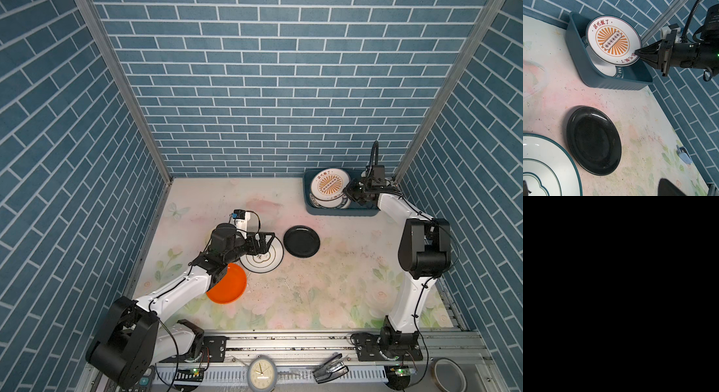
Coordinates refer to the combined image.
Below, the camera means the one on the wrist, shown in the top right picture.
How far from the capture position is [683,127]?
29.10 inches

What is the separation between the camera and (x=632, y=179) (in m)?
0.335

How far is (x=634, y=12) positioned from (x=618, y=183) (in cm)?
62.8

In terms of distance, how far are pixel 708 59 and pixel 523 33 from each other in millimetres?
455

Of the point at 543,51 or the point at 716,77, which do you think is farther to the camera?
the point at 716,77

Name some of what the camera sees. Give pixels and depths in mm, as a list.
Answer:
- black plate [594, 141]: 299 mm

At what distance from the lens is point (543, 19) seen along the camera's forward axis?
42.3cm

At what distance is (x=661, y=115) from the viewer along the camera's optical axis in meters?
0.671

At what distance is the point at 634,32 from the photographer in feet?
1.581

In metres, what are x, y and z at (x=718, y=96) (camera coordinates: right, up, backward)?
(0.393, 0.000, -0.665)

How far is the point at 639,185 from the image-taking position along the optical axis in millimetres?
342

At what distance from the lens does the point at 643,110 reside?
56.7 centimetres

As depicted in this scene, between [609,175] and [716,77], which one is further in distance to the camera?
[716,77]

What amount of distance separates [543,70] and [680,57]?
0.342 m

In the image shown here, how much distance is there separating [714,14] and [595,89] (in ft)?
1.038

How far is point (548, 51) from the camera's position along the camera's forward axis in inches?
13.90

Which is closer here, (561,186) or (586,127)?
(561,186)

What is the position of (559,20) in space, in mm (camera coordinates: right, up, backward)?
(-223, 259, -461)
